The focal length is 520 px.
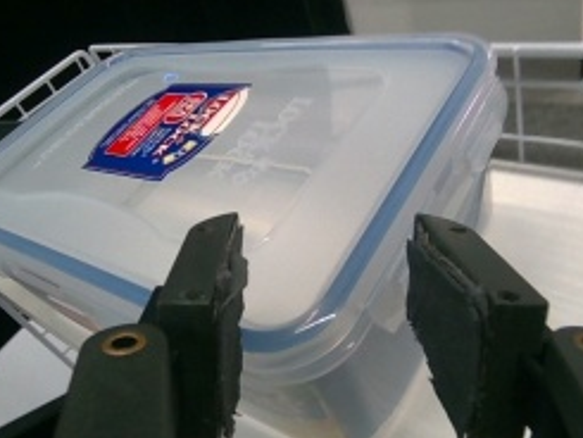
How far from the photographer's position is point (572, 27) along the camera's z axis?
1.521m

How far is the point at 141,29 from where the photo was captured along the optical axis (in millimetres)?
1343

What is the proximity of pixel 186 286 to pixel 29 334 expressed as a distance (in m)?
0.550

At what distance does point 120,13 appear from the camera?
4.219ft

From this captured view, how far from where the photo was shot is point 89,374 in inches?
2.63

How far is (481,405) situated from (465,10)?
1.784 metres

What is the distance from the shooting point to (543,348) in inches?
3.23

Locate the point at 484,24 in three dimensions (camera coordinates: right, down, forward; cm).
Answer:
(60.7, -61.2, 164.8)

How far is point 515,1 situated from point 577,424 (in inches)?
68.64

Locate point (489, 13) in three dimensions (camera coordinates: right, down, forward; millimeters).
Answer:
(610, -637, 1615)

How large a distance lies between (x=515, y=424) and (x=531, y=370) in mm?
12

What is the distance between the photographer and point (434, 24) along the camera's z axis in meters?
1.734

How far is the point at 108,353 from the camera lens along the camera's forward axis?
0.232 ft

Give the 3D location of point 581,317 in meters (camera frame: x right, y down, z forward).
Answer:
(0.203, 0.069, 0.363)

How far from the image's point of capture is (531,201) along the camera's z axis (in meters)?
0.445

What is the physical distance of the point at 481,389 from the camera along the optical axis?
86mm

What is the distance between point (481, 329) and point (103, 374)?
0.194ft
